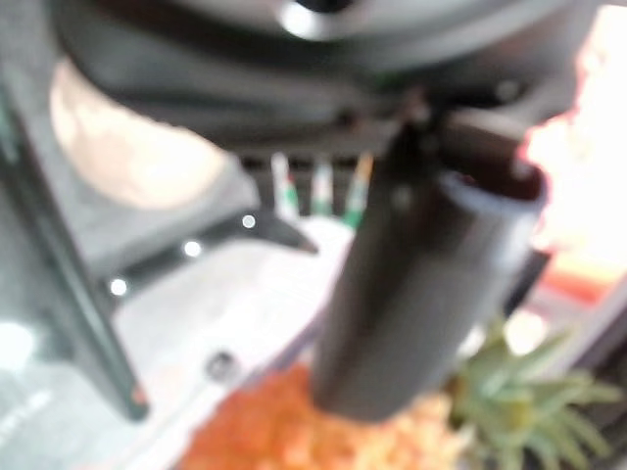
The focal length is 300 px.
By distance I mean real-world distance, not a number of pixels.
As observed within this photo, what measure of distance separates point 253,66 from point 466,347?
76 millimetres

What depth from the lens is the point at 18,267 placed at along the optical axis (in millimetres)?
256

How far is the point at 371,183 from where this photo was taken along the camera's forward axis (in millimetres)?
67

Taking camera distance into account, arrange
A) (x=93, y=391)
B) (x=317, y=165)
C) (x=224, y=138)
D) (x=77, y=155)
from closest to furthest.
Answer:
(x=224, y=138)
(x=317, y=165)
(x=77, y=155)
(x=93, y=391)

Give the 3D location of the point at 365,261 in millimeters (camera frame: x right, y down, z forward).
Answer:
(9, 4, 67)

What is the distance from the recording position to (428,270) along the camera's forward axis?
0.057m

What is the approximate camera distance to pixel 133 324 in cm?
39.2

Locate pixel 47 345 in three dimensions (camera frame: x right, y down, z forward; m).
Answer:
(-0.289, 0.103, 0.304)

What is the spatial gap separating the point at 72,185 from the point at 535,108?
0.340 metres

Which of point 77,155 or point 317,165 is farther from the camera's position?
point 77,155

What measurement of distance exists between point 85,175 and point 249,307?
39.5cm

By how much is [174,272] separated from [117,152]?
0.187 meters

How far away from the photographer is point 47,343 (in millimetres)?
303

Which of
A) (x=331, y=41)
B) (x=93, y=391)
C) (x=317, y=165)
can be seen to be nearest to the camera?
(x=331, y=41)

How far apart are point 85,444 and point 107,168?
1.240 ft

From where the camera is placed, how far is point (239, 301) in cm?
56.9

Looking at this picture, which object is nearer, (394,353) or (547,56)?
(547,56)

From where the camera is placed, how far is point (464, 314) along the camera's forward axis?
6.2 cm

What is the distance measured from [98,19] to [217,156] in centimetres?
36.6

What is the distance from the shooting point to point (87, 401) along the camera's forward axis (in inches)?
14.61

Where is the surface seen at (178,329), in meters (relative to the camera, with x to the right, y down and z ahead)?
(-0.231, 0.130, 0.461)

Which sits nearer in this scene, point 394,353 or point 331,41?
point 331,41

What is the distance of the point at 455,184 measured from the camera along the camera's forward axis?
0.049m
